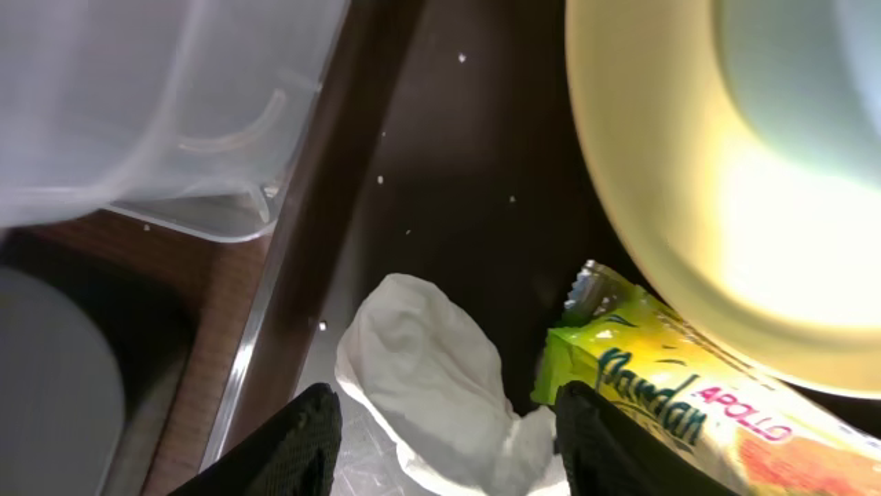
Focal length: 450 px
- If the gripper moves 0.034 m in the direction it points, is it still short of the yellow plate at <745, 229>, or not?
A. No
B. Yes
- B.
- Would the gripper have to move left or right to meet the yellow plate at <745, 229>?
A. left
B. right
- B.
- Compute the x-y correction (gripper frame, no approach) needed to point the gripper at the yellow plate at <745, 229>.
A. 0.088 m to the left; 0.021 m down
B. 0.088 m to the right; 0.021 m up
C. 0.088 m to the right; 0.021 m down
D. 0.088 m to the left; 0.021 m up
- B.
